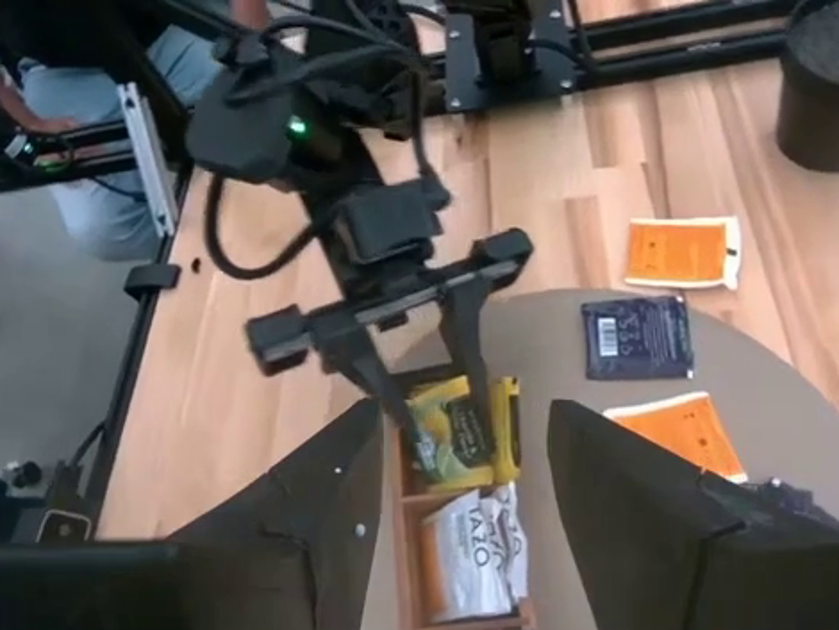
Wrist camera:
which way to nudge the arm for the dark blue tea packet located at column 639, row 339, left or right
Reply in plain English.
Right, that's it.
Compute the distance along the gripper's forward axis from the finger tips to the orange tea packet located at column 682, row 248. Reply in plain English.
It's 354 mm.
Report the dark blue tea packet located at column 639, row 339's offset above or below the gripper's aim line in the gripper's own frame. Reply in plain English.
You'd move 105 mm down.
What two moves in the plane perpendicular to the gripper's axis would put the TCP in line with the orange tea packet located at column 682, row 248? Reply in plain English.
Go 199 mm right and 48 mm down.
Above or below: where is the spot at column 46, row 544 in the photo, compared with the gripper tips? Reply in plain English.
In the photo, the spot at column 46, row 544 is below the gripper tips.
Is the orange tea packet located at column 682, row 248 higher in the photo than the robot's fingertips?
Yes.
